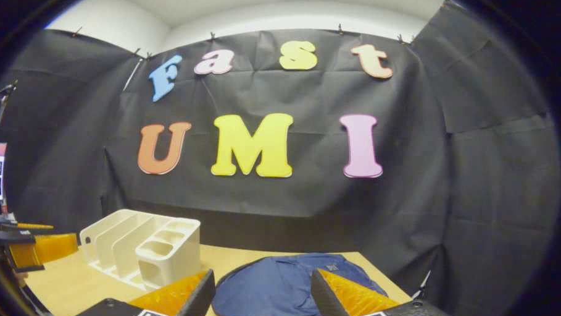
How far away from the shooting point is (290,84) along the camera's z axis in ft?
3.00

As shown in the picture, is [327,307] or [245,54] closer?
[327,307]

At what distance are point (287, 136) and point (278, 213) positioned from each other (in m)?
0.37

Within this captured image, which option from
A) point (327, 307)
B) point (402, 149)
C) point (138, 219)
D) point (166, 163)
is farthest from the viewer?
point (166, 163)

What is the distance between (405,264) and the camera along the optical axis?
0.63 m

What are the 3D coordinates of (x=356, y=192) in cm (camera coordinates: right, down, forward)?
(31.2, 15.0, 74.9)

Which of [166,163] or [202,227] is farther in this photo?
[166,163]

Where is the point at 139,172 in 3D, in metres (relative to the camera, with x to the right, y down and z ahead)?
(-0.732, 0.055, 0.834)

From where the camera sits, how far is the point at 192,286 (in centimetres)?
9.2

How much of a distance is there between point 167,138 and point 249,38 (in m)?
0.86

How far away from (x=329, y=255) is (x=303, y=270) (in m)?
0.12

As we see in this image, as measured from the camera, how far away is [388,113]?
0.79 m

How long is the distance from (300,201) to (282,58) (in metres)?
0.86

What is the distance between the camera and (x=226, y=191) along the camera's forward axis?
802 millimetres

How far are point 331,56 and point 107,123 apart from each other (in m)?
1.42

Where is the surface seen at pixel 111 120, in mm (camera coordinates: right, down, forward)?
(-1075, -336, 900)

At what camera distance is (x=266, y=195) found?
788 millimetres

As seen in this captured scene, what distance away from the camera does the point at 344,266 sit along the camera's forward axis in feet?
1.52

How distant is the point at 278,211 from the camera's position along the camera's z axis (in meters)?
0.76

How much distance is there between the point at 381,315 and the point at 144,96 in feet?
4.53

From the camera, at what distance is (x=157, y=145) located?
87.4 centimetres

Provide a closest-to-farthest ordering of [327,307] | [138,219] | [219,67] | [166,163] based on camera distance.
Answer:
[327,307] < [138,219] < [166,163] < [219,67]

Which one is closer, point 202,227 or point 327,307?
point 327,307
